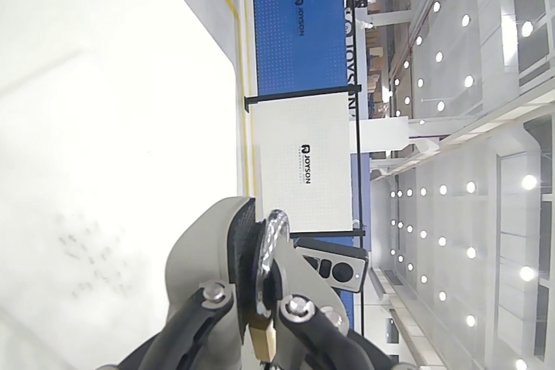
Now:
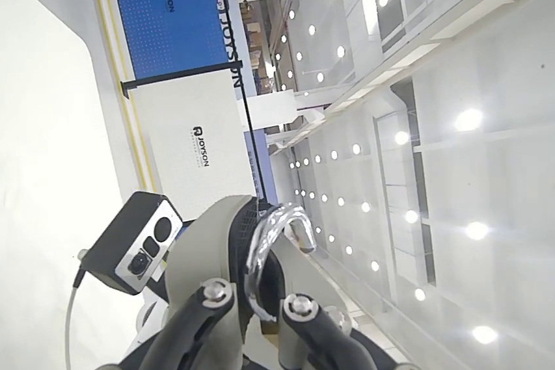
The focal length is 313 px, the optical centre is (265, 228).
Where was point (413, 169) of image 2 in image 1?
[538, 220]
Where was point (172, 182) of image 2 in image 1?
[273, 194]
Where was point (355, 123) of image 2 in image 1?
[474, 159]
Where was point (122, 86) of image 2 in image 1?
[245, 100]
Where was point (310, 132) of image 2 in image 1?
[419, 162]
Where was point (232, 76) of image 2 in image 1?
[348, 98]
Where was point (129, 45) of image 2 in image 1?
[258, 64]
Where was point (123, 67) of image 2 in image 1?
[249, 83]
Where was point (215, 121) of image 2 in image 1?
[324, 141]
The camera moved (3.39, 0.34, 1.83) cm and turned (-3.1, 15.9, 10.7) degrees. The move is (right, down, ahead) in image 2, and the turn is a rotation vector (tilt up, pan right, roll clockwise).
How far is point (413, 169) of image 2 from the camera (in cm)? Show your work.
Same point in image 1: (538, 220)
Lens distortion: too large to triangulate
Estimated depth ≈ 663.4 cm
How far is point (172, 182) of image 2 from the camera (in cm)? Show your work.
Same point in image 1: (273, 194)
Lens distortion: small
Without the rotation = (273, 194) rotated by (3.1, -15.9, -10.7) degrees = (176, 183)
Disparity in x = 176 − 172 = 4 px, too small to triangulate
Estimated depth ≈ 297.9 cm
